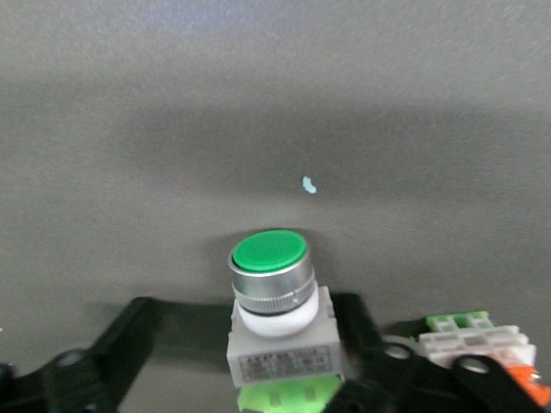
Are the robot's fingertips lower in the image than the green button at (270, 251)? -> yes
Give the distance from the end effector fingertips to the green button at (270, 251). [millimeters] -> 57
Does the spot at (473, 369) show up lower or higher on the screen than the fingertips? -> lower
